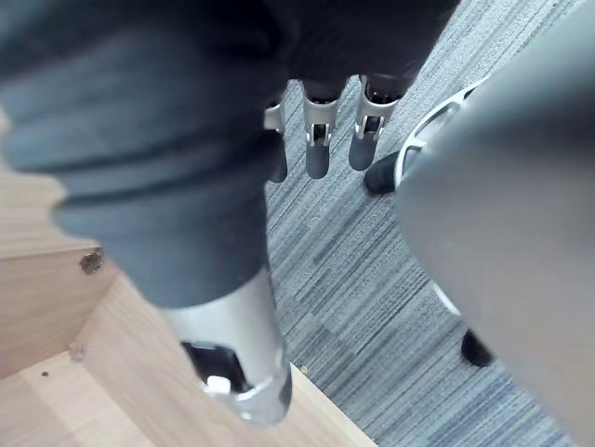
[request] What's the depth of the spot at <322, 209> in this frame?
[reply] 58.9 centimetres.
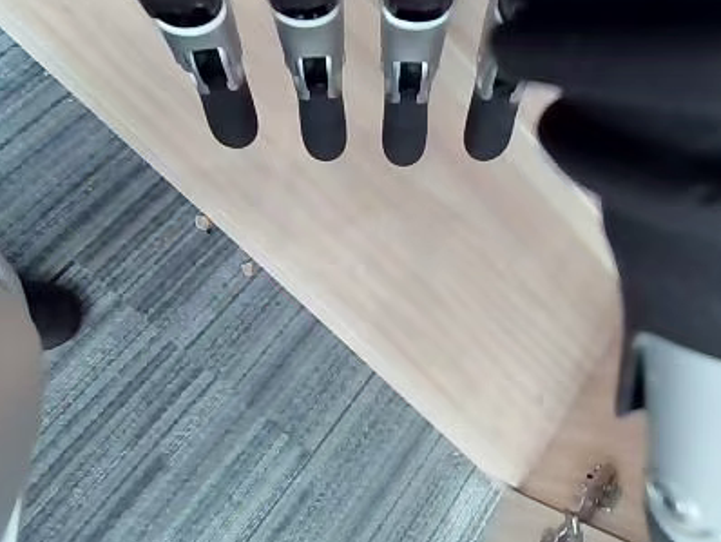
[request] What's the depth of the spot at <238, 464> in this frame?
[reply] 57.6 centimetres.
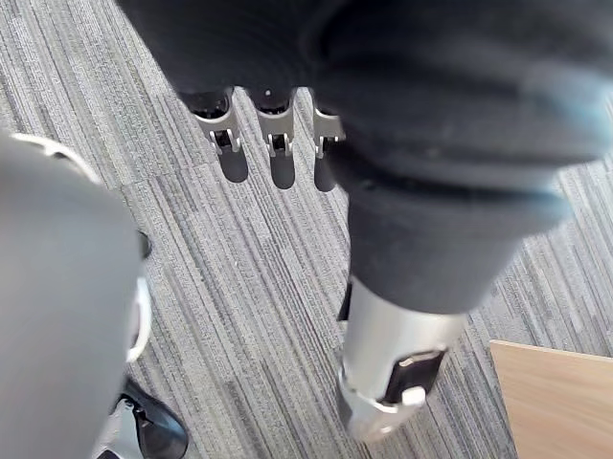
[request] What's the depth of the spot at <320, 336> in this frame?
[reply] 62.3 centimetres.
